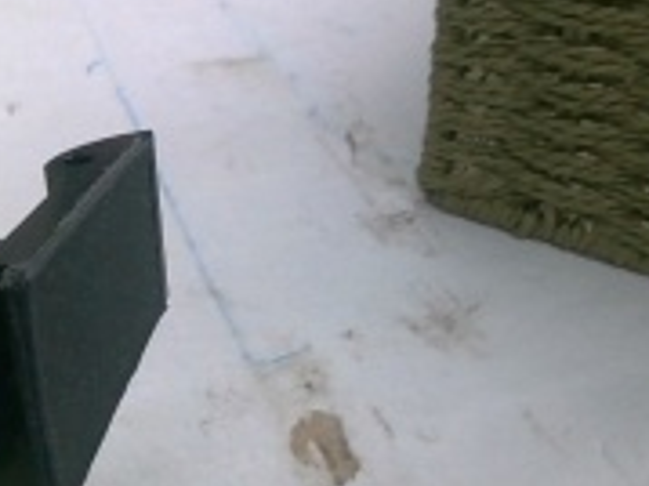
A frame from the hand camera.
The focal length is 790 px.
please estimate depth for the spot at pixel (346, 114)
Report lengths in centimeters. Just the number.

25.6

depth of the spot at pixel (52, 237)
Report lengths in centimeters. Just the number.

7.7

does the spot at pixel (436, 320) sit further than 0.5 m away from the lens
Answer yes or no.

No

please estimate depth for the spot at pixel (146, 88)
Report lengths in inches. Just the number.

10.4

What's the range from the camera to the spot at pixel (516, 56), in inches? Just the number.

7.3

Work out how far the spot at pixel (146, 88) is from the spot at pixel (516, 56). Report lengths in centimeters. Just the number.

13.2

